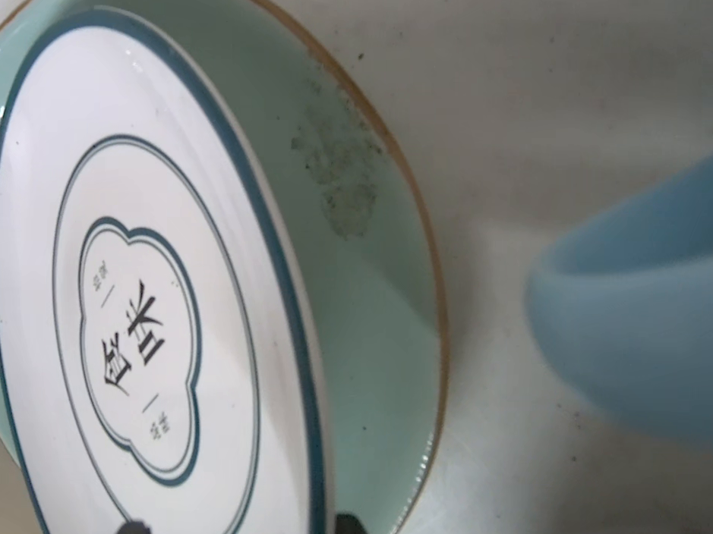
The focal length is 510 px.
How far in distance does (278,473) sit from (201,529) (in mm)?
40

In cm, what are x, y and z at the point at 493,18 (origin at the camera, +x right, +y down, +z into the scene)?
(2.9, -5.3, 12.5)

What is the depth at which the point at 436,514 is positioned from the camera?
162mm

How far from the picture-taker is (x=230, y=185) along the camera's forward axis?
0.101 metres

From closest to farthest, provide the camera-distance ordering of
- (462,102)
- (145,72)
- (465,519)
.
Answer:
(145,72) → (462,102) → (465,519)

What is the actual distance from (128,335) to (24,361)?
0.071 meters

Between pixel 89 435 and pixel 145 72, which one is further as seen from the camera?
pixel 89 435

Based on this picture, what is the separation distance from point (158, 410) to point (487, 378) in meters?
0.090

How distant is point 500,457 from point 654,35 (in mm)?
100

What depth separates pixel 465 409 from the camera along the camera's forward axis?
0.152 m

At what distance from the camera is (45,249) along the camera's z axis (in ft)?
0.514

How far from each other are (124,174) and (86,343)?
61 millimetres

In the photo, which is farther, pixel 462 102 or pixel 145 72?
pixel 462 102

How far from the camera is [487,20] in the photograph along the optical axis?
0.125 m

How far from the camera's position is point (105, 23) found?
0.115 metres

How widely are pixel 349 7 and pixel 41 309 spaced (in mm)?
138

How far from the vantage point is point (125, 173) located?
0.415ft

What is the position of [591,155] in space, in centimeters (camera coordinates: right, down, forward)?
(4.9, -2.3, 12.7)

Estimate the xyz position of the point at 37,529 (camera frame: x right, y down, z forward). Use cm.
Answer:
(-14.6, 11.4, 21.1)

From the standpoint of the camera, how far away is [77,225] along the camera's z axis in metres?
0.145

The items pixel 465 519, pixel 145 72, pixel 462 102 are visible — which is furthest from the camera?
pixel 465 519

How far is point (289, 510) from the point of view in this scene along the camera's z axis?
0.111 metres

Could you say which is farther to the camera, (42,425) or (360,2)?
(42,425)
